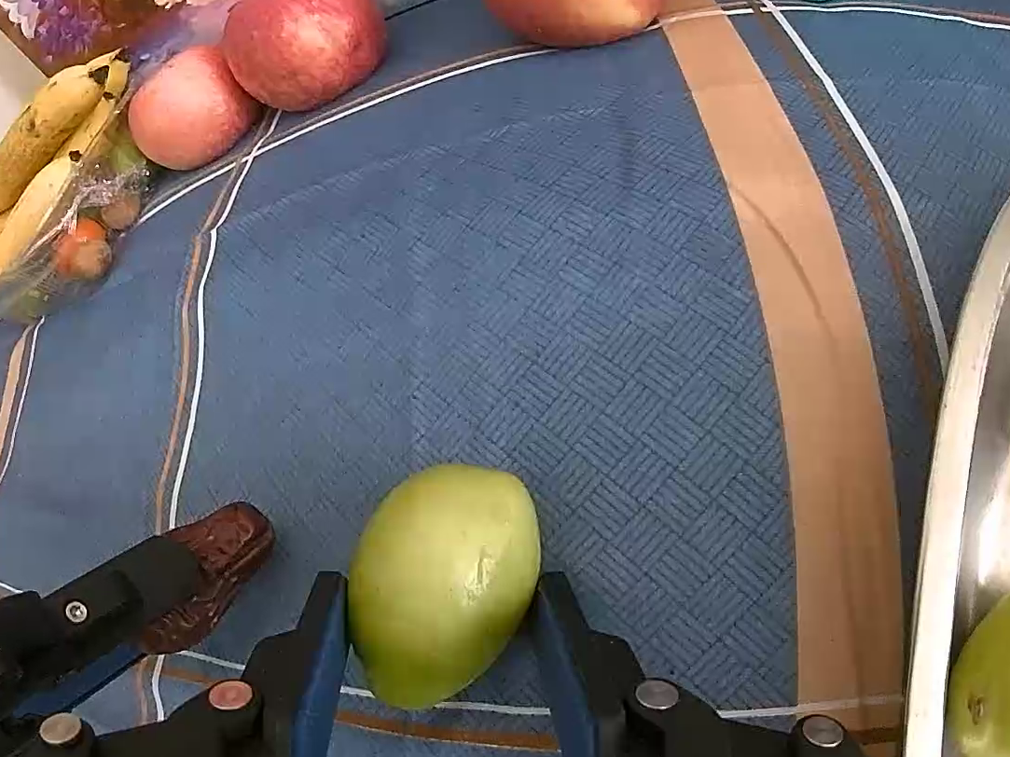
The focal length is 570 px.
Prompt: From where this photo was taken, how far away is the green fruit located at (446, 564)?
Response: Roughly 103 mm.

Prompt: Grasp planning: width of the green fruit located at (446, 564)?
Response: roughly 36 mm

